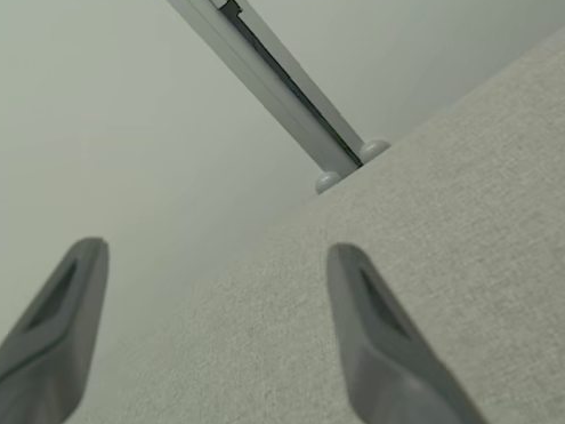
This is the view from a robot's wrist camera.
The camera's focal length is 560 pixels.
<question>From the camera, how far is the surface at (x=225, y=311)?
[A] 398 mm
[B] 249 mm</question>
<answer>A</answer>
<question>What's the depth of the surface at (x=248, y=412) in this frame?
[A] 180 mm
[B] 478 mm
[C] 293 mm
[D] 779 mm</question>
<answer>C</answer>
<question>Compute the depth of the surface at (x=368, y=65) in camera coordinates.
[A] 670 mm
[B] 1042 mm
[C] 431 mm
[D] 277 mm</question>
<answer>A</answer>
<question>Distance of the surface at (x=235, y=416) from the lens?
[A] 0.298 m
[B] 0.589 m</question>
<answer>A</answer>
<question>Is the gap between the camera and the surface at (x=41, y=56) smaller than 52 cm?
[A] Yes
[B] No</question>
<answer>B</answer>
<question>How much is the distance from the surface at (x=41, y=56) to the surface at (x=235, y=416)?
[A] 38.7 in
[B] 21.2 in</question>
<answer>B</answer>
